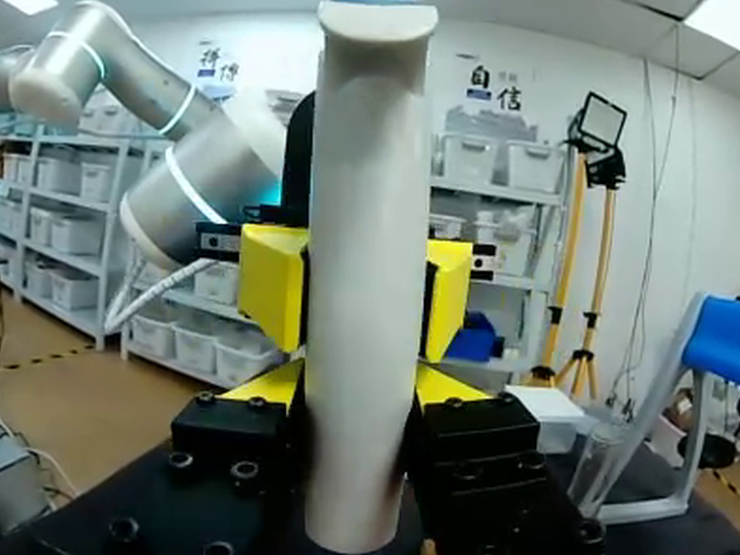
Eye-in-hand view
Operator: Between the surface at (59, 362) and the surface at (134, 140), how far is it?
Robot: 148.9 cm or so.
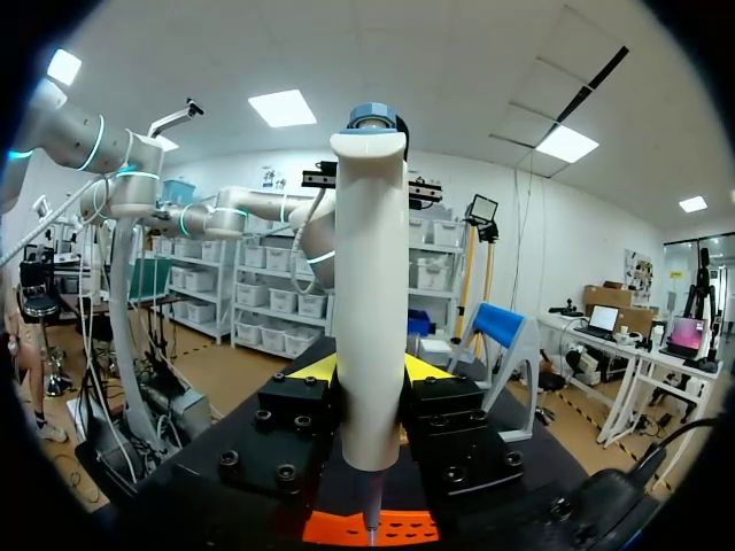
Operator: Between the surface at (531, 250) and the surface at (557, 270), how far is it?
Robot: 51.3 cm or so.
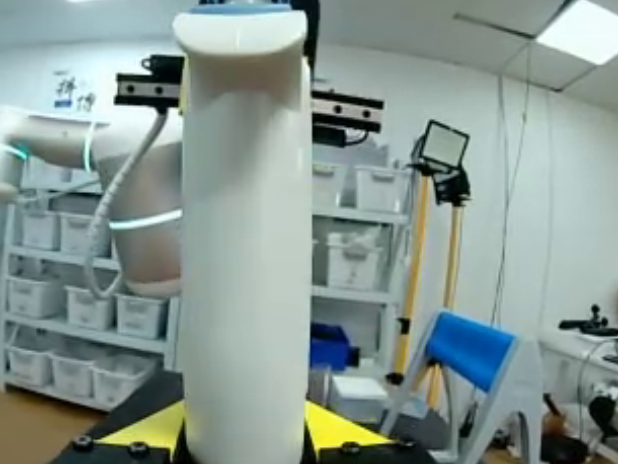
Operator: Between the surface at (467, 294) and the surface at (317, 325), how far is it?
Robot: 105.1 cm or so.
